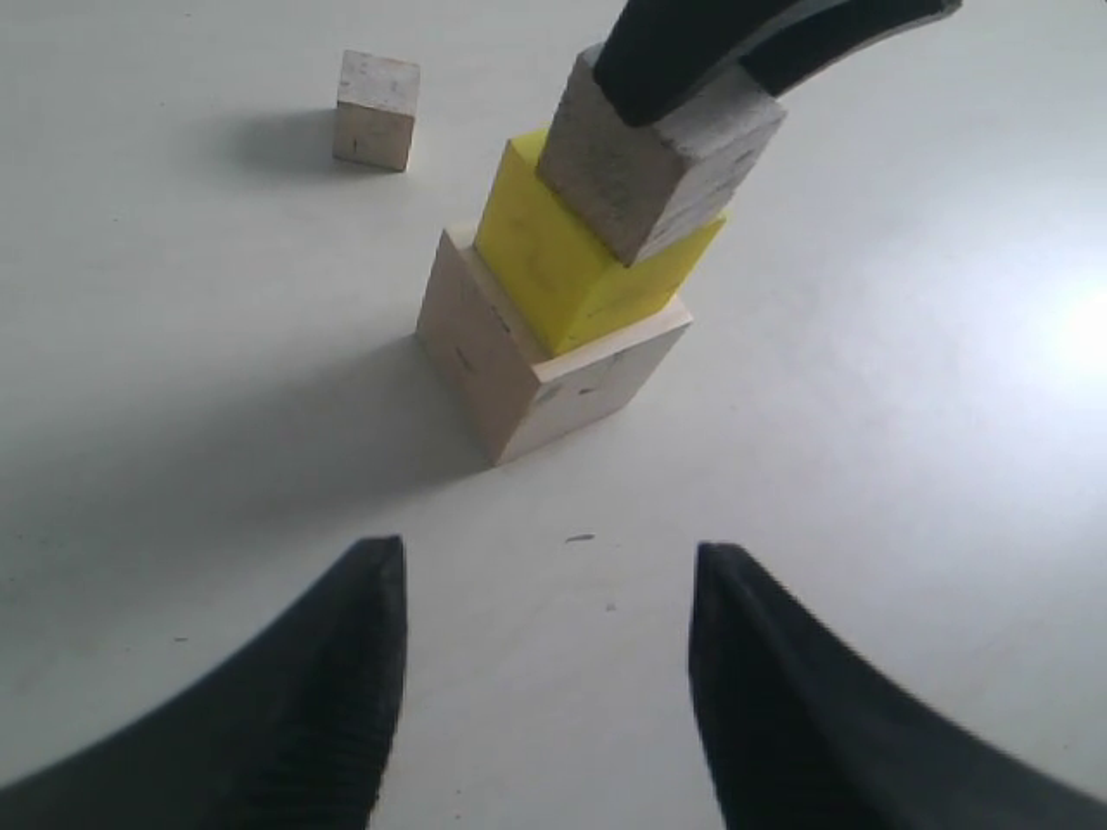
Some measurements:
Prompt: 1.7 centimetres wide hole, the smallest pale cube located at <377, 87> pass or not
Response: no

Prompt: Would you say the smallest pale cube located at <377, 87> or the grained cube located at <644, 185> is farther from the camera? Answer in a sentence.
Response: Of the pair the smallest pale cube located at <377, 87> and the grained cube located at <644, 185>, the one farther out is the smallest pale cube.

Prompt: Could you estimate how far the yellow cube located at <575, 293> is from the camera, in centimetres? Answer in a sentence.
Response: Measured from the camera, the yellow cube located at <575, 293> is 29.6 centimetres away.

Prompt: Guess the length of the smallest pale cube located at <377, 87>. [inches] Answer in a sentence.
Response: The longest measurement of the smallest pale cube located at <377, 87> is around 2.1 inches.

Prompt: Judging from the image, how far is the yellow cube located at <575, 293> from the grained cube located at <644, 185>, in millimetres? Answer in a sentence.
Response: The real-world distance between the yellow cube located at <575, 293> and the grained cube located at <644, 185> is approximately 53 millimetres.

